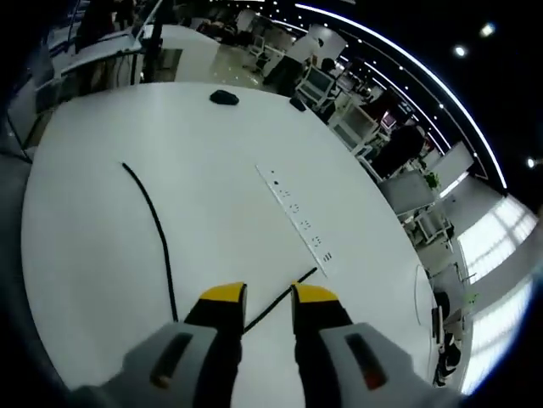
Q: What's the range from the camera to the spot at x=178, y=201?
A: Roughly 27.0 cm.
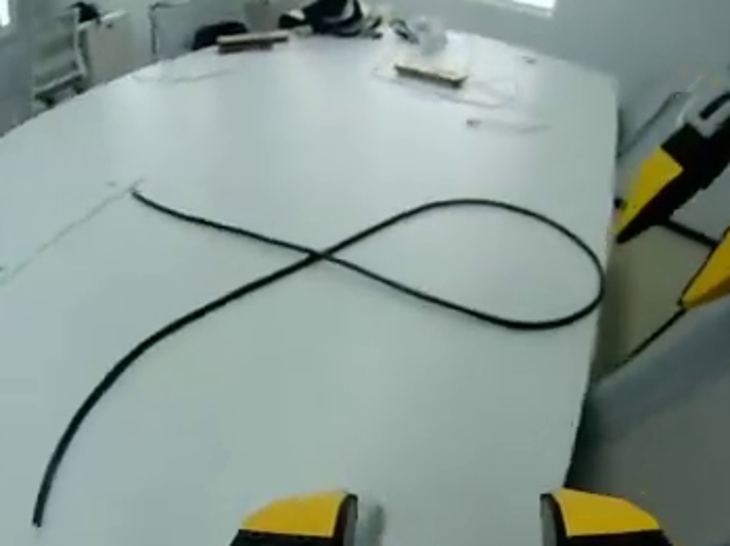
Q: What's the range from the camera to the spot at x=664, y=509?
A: Roughly 18.0 cm.
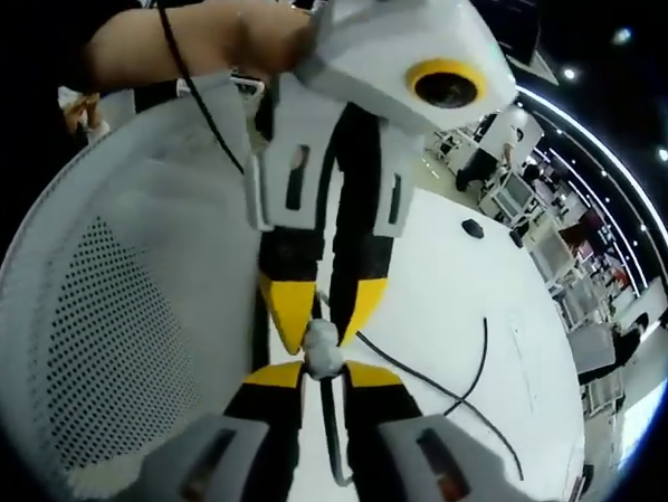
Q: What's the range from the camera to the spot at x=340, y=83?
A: Roughly 7.2 cm.
